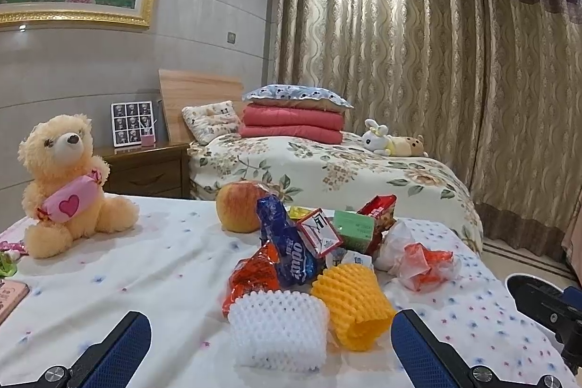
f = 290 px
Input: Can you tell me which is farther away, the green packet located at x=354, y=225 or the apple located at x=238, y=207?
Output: the apple
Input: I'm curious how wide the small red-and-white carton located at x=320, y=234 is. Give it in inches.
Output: 1.4 inches
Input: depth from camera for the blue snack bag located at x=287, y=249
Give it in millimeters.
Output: 307 millimeters
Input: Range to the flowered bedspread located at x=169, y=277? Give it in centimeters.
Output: 32.2 centimeters
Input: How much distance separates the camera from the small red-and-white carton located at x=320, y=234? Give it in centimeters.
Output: 30.9 centimeters
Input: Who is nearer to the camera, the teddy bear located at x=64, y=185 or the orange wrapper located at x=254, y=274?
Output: the orange wrapper
